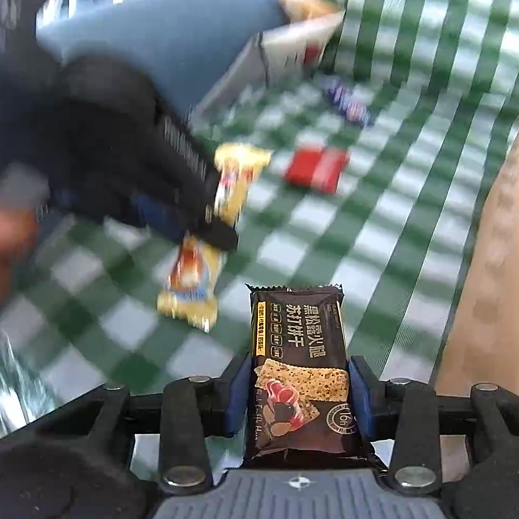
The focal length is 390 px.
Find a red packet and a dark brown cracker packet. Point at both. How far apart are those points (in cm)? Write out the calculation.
Red packet: at (314, 167), depth: about 37.5 cm
Dark brown cracker packet: at (303, 424), depth: about 10.5 cm
Offset in the image plane: about 14.6 cm
Depth offset = 37.5 - 10.5 = 27.0 cm
Distance = sqrt(offset in the image plane^2 + depth offset^2) = sqrt(14.6^2 + 27.0^2) = 30.7 cm
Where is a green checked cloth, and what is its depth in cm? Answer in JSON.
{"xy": [468, 20], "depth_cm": 42.7}
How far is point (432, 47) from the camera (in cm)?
46.8
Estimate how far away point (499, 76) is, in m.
0.452
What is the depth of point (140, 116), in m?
0.105
